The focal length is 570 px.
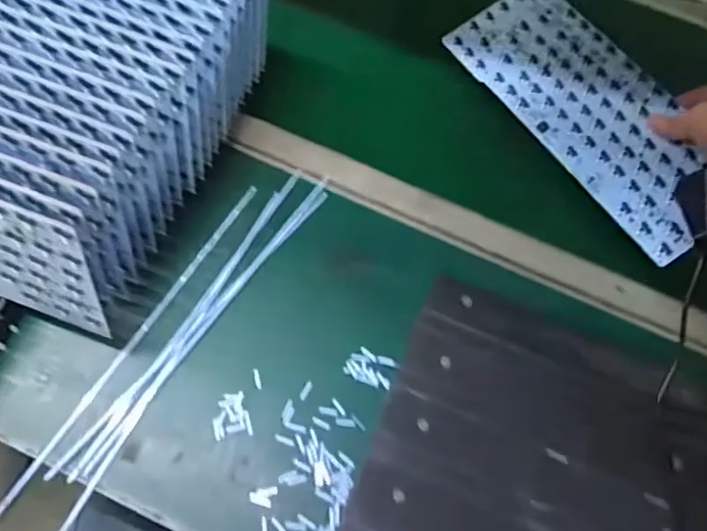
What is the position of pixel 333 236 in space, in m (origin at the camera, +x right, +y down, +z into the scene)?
(-0.018, -0.026, 0.498)

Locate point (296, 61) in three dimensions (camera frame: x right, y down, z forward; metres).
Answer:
(-0.069, -0.249, 0.690)

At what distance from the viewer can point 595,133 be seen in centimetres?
52.8

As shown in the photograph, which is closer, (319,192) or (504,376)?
(504,376)

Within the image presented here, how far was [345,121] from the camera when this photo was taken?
686 millimetres

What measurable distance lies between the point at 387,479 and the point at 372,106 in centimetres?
43.2

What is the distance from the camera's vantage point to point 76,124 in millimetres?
360

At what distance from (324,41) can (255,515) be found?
532 mm

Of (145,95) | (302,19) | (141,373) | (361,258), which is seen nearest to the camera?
(145,95)

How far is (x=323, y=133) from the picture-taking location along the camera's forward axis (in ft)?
2.278

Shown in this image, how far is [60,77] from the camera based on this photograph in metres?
0.378

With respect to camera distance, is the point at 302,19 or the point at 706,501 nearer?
the point at 706,501

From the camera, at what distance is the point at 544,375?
44.9 centimetres

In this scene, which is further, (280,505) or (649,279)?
(649,279)

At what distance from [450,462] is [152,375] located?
231 millimetres

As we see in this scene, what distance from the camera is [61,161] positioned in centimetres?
35.1

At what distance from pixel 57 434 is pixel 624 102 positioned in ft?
1.819

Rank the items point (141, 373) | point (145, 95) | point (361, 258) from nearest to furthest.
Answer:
point (145, 95), point (141, 373), point (361, 258)

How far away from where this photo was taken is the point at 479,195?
2.028ft

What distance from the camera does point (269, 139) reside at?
1.743 ft

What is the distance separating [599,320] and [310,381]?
0.752 feet

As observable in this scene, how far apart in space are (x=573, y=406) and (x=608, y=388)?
0.029 m

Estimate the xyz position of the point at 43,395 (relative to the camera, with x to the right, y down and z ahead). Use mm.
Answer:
(-228, 96, 421)
